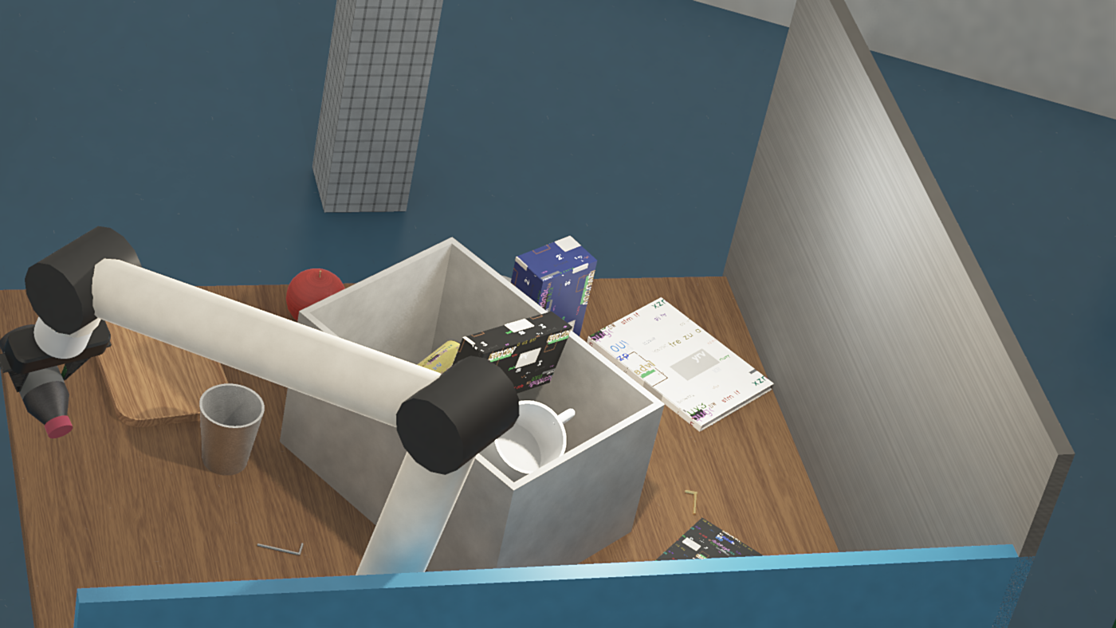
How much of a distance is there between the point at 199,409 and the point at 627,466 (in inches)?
22.27

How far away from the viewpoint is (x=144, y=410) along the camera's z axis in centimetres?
370.6

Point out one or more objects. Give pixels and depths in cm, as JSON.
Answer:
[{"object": "book", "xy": [680, 363], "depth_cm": 394.1}, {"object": "cup", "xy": [229, 426], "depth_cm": 357.7}]

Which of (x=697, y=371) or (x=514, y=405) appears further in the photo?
(x=697, y=371)

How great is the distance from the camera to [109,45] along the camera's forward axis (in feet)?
17.97

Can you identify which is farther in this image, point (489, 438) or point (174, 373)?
point (174, 373)

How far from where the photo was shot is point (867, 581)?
3.19m

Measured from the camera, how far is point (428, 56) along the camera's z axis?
502.2 cm

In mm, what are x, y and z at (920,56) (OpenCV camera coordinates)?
(730, -520, 5884)

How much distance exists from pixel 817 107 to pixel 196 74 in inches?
77.62

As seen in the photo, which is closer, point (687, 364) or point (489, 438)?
point (489, 438)

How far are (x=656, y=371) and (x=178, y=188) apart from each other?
153.3 cm

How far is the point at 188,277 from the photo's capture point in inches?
197.18

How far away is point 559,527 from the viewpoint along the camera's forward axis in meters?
3.54

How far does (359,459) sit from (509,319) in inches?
10.63

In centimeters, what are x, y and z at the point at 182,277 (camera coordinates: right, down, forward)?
(-64.4, -6.2, 500.6)

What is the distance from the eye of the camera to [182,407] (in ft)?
12.21

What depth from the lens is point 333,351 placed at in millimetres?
3032
